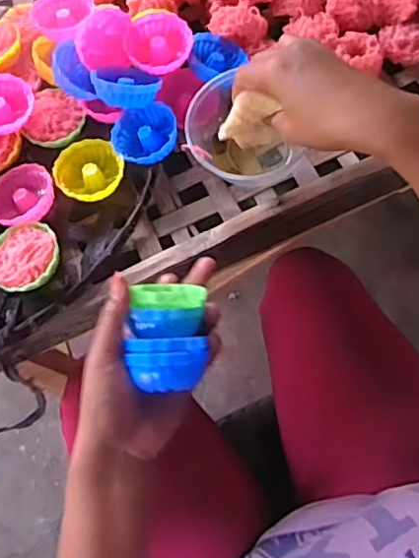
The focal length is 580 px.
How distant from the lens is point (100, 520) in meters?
0.408

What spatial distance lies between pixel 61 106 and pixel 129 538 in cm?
36.2

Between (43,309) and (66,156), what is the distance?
0.454 feet

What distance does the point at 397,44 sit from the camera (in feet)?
1.756

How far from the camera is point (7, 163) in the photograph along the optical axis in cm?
53.0

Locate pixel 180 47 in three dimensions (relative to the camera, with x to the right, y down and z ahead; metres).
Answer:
(-0.027, -0.213, 0.509)

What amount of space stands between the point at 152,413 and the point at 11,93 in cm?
31.3

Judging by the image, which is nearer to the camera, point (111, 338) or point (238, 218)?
point (111, 338)

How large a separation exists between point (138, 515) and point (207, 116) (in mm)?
332

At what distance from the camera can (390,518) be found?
357 millimetres

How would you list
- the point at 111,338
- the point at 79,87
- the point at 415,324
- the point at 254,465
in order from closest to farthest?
1. the point at 111,338
2. the point at 79,87
3. the point at 254,465
4. the point at 415,324

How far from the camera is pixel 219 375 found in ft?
3.817

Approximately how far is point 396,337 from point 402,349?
0.018 metres

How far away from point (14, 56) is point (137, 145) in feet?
0.496

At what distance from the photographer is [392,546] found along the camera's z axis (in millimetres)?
336

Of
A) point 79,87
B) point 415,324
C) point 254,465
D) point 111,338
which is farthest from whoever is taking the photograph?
point 415,324

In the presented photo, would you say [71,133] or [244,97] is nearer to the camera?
[244,97]

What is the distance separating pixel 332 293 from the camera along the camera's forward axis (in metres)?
0.647

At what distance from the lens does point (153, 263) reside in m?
0.498

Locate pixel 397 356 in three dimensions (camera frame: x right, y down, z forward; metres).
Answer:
(0.194, 0.078, 0.604)

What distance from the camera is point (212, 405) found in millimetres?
1159

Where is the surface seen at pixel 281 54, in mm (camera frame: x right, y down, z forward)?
(51, -159, 389)

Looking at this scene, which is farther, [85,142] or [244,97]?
[85,142]
